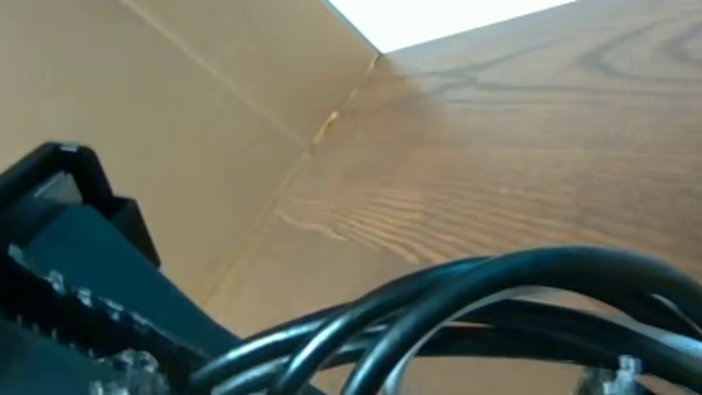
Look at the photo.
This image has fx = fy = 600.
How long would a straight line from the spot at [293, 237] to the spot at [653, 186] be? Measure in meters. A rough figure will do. 0.52 meters.
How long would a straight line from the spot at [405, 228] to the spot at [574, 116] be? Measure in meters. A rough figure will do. 0.20 meters.
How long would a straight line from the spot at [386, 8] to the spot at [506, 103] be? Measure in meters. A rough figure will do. 0.35 meters.
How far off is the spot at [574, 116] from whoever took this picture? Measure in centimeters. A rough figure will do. 54 centimeters.
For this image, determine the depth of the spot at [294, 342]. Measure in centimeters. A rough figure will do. 10 centimeters.
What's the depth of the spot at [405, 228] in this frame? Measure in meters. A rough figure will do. 0.64 meters.
